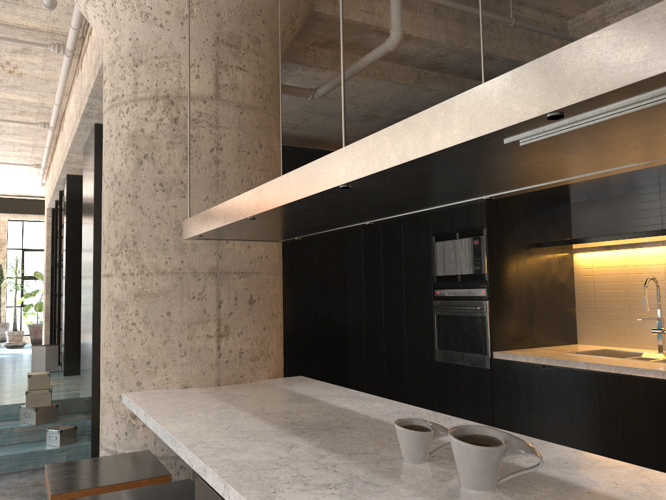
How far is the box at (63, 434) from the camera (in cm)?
510.0
